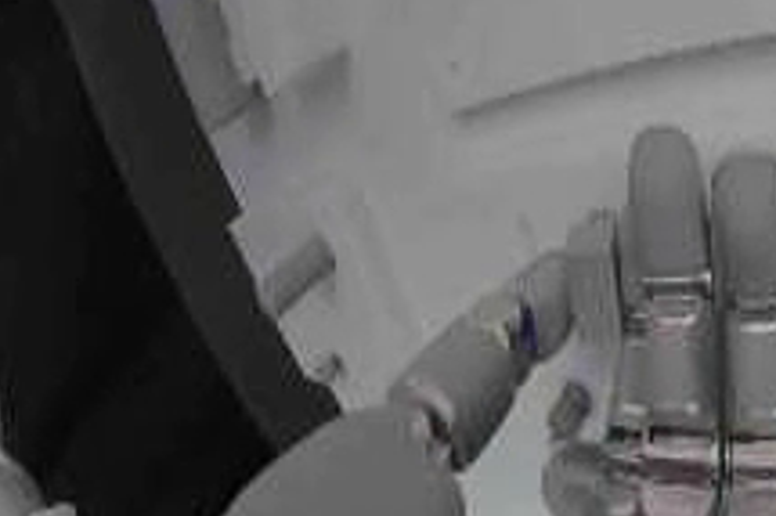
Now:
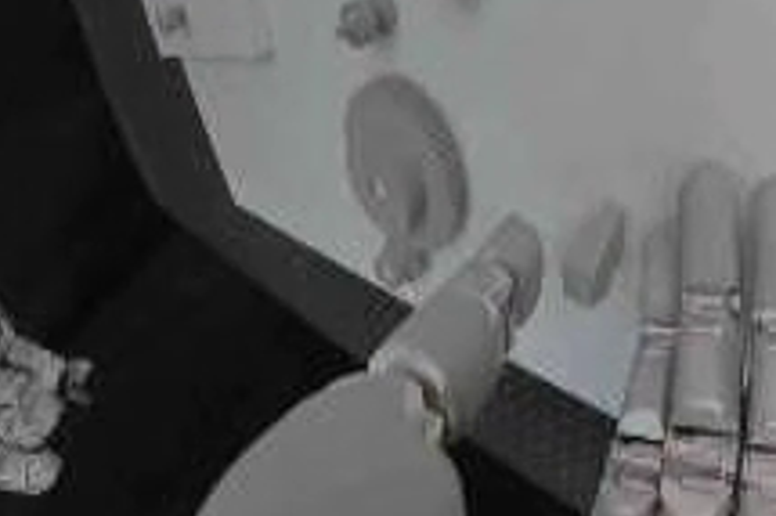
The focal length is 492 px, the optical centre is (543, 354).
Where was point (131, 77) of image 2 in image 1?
[254, 370]
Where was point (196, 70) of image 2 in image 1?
[345, 393]
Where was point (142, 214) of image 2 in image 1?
[247, 445]
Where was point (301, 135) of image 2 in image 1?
[479, 465]
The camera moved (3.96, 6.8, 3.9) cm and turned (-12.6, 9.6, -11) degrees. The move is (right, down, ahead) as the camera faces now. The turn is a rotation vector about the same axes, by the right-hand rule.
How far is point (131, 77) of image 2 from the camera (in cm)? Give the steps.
Match in image 1: (254, 370)
Lens distortion: too large to triangulate
Depth: about 33.2 cm
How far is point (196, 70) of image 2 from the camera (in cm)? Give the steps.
Match in image 1: (345, 393)
Lens distortion: too large to triangulate
Depth: about 24.4 cm
